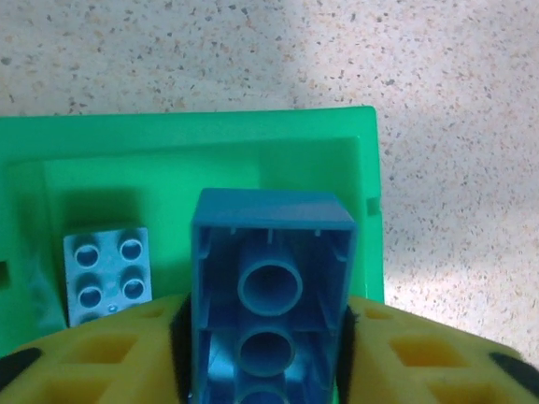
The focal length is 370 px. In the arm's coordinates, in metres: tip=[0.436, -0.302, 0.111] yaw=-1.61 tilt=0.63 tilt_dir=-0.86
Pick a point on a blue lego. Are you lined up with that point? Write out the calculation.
Blue lego: pixel (274, 250)
Spot straight below the gripper: (263, 312)
Offset right in the image ≈ -0.005 m, after correcting for the viewing angle (in raw pixels, the point is right of the landing spot)
Offset up in the image ≈ 0.021 m
Image right, in the arm's axes = (cos(yaw), sin(yaw)) = (cos(-1.61), sin(-1.61)) = (-0.039, -0.999)
Image up, in the arm's axes = (-sin(yaw), cos(yaw)) = (0.999, -0.039)
Move = offset right × image right + offset up × image up = -0.005 × (-0.039, -0.999) + 0.021 × (0.999, -0.039) = (0.021, 0.004) m
Target = tip + move = (0.436, -0.302) + (0.021, 0.004) = (0.457, -0.298) m
Length of the move = √(0.021² + 0.004²) = 0.021 m
Lined up (within 0.02 m)? 0.021 ≥ 0.02, so no
